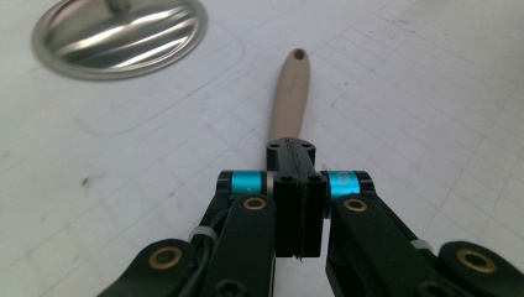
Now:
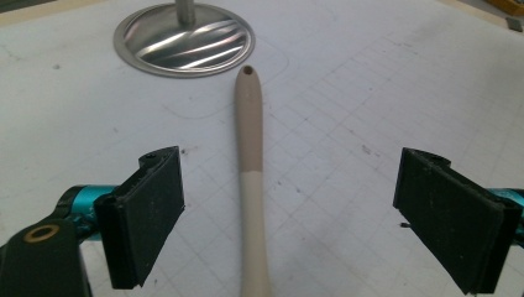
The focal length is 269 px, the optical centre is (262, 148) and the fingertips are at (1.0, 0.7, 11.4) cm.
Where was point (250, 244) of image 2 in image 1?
out of view
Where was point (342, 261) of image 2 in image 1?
out of view
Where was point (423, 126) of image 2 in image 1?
[409, 134]
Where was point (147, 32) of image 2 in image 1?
[73, 25]
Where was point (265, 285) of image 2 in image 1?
out of view
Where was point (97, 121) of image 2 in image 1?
out of view
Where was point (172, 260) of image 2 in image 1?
out of view
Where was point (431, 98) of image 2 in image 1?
[426, 93]
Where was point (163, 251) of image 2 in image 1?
out of view
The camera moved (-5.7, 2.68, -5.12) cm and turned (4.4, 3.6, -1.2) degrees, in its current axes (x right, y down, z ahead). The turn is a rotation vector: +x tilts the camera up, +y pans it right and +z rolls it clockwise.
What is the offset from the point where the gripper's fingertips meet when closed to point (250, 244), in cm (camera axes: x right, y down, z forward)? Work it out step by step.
Match in image 1: out of view, so can't triangulate
Depth ≈ 16.5 cm
Right of the camera = (x - centre x) · depth / focal length = (250 - 262) · 16.5 / 269 = -0.7 cm
Down from the camera = (y - centre y) · depth / focal length = (244 - 148) · 16.5 / 269 = 5.9 cm
From the fingertips = (right, down, depth) - fingertips = (-0.7, 5.9, 16.5) - (1.0, 0.7, 11.4) = (-1.7, 5.2, 5.1) cm
Is that point where the fingertips would close? no
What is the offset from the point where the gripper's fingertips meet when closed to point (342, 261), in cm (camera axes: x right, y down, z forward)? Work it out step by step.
Match in image 1: out of view, so can't triangulate
Depth ≈ 16.5 cm
Right of the camera = (x - centre x) · depth / focal length = (342 - 262) · 16.5 / 269 = 4.9 cm
Down from the camera = (y - centre y) · depth / focal length = (261 - 148) · 16.5 / 269 = 6.9 cm
From the fingertips = (right, down, depth) - fingertips = (4.9, 6.9, 16.5) - (1.0, 0.7, 11.4) = (3.9, 6.2, 5.1) cm
Is that point where the fingertips would close? no
